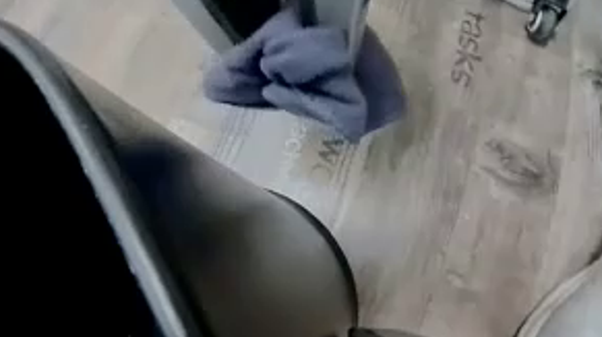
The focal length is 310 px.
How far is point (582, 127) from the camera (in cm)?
28.6
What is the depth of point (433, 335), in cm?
25.5
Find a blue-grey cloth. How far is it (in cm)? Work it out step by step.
Position in the image: (296, 69)
Edges: (298, 114), (323, 27)
Size in pixels = sqrt((323 - 298)^2 + (114 - 27)^2) = 91 px
Real size: about 3.7 cm
Distance = focal length * real size / size in pixels = 310 * 3.7 / 91 = 12.6 cm
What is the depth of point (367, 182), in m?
0.286
